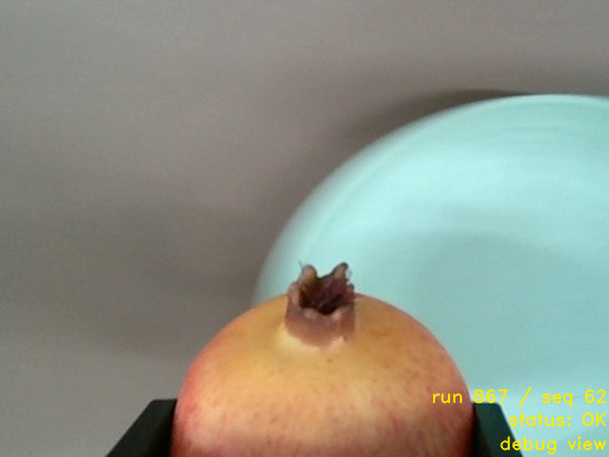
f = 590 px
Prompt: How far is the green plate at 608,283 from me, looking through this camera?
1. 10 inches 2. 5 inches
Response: 1

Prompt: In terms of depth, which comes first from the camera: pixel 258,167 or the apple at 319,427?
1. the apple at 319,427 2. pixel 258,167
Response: 1

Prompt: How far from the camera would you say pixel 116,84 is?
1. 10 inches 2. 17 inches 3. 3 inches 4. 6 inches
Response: 1

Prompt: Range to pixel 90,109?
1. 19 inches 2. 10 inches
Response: 2

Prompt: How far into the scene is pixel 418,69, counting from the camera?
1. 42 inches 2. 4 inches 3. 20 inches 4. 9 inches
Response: 4

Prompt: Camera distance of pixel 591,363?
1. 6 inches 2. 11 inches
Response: 2

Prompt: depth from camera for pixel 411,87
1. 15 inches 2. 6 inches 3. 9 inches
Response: 3

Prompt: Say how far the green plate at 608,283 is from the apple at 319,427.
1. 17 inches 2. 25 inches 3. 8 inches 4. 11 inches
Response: 3

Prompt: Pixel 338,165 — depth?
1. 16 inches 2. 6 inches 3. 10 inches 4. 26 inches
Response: 3

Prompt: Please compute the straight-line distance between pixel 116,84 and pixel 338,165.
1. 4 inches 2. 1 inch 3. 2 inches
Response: 1

